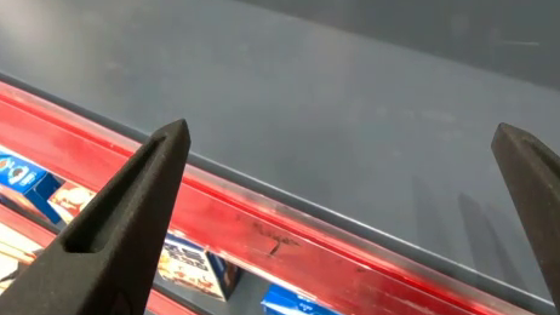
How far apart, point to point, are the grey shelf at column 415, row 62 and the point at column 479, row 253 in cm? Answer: 11.8
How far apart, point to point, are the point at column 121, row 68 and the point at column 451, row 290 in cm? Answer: 21.3
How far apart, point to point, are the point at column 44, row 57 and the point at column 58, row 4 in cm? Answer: 6.2
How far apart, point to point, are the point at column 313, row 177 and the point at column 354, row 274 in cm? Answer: 4.7
